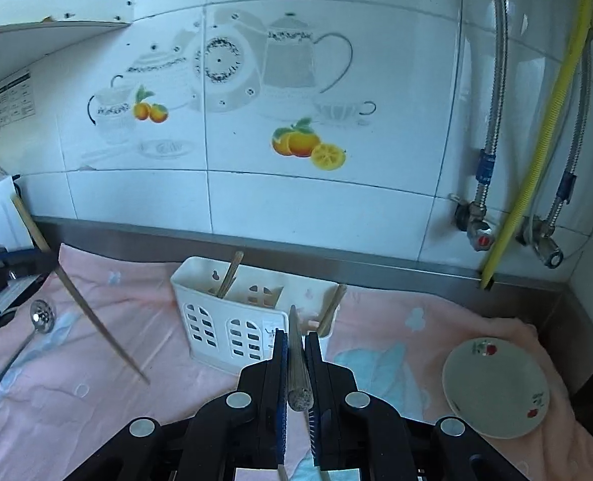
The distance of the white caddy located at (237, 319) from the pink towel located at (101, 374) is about 24.5 centimetres.
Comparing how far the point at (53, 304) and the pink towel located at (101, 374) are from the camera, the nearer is the pink towel located at (101, 374).
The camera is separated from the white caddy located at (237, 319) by 32.9 centimetres.
